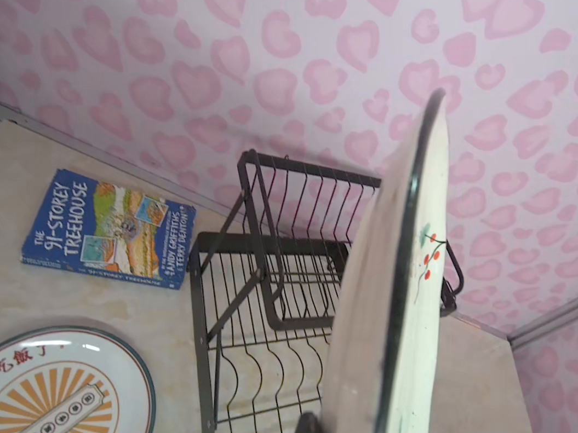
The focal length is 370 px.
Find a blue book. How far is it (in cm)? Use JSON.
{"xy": [107, 231], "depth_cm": 52.8}
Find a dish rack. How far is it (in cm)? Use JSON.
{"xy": [260, 377], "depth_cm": 55.3}
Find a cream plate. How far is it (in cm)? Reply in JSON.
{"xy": [38, 427], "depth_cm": 39.6}
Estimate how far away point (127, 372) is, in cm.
45.9
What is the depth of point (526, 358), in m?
0.93
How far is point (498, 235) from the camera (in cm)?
73.3
